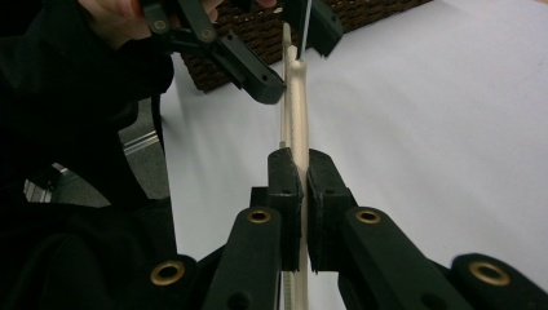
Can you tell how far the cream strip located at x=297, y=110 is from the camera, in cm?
10.4 centimetres
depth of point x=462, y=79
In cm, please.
29.5 centimetres
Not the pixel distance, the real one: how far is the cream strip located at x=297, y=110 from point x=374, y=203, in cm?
15.8 centimetres
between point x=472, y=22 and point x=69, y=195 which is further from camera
point x=69, y=195
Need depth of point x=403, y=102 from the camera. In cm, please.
29.4 centimetres
